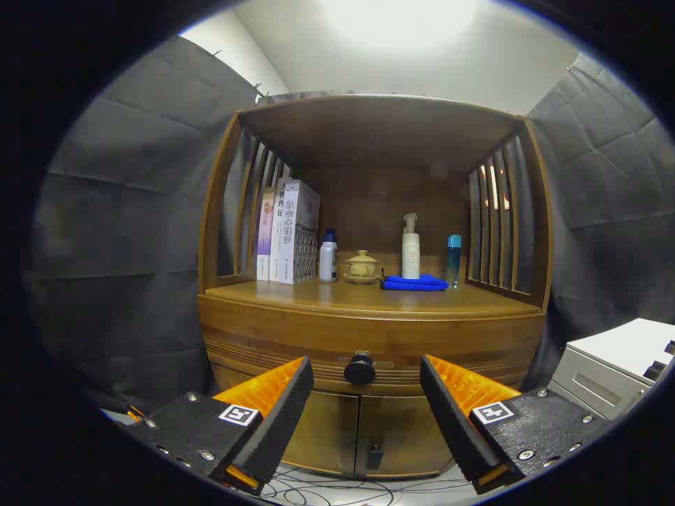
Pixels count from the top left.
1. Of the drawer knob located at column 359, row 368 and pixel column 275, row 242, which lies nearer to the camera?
the drawer knob located at column 359, row 368
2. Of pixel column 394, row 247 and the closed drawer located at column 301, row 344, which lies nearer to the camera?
the closed drawer located at column 301, row 344
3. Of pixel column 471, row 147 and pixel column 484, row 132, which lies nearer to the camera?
pixel column 484, row 132
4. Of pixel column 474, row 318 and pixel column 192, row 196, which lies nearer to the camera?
pixel column 474, row 318
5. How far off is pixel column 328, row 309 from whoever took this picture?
about 289 millimetres
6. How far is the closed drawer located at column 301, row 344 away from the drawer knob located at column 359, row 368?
about 89 millimetres
